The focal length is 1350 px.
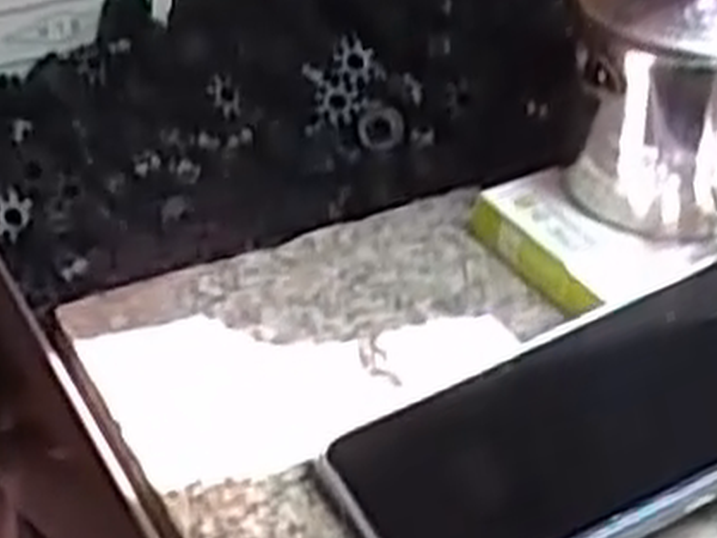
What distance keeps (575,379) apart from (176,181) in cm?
19.9

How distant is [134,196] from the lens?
21.35 inches

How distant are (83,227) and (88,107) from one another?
6.0 centimetres

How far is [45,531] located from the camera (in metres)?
0.877

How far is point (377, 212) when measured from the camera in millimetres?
533

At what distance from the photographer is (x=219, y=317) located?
479 millimetres

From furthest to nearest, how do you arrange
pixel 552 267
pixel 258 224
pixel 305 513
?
1. pixel 258 224
2. pixel 552 267
3. pixel 305 513

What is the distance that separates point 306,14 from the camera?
0.604m

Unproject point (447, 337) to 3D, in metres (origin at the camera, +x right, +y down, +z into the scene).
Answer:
(0.031, 0.024, 0.475)

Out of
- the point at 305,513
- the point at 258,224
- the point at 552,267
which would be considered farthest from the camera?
the point at 258,224

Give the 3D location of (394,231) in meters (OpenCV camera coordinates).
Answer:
(0.014, -0.015, 0.525)

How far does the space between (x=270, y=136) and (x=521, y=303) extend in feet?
0.471

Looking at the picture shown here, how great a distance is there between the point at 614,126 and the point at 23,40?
0.832ft

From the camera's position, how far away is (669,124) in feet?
1.545

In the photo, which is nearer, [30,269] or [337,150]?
[30,269]

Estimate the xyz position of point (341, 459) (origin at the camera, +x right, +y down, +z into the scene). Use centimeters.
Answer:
(-0.5, 5.9, 42.3)

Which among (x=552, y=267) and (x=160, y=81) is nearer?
(x=552, y=267)

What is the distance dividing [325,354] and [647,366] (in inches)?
4.19

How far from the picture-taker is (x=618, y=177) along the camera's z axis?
49.5 cm

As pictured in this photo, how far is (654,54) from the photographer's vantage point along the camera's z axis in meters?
0.456

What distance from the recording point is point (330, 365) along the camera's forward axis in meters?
0.460

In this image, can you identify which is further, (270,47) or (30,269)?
(270,47)

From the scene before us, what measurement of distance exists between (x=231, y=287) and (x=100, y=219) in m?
0.078
